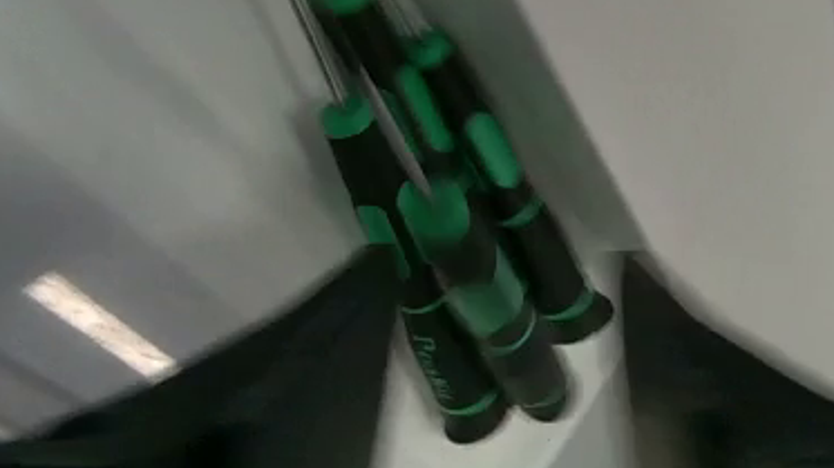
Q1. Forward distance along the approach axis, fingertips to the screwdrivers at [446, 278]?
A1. 0.9 centimeters.

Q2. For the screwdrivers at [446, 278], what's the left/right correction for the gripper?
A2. Left by 1.3 centimeters.

